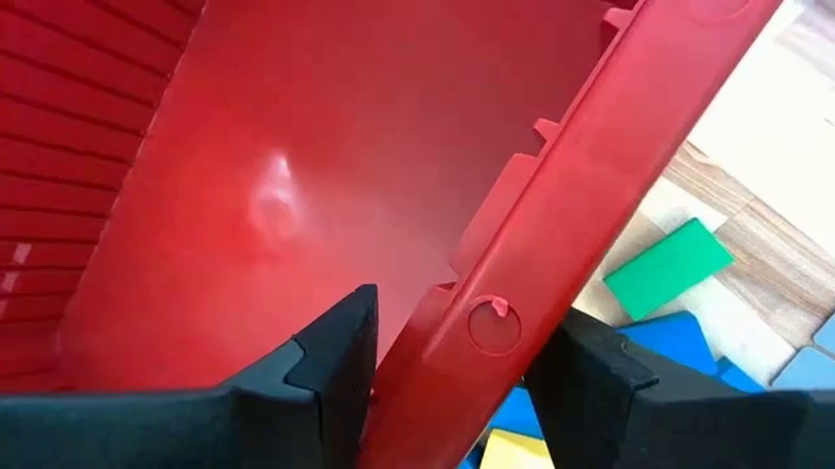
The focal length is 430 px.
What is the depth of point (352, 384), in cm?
7.4
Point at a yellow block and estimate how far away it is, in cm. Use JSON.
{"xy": [514, 450], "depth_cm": 26.0}
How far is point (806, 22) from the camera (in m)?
0.221
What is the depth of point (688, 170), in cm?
24.1
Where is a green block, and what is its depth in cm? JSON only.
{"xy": [688, 255], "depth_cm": 22.8}
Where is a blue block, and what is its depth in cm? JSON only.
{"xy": [668, 334], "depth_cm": 22.6}
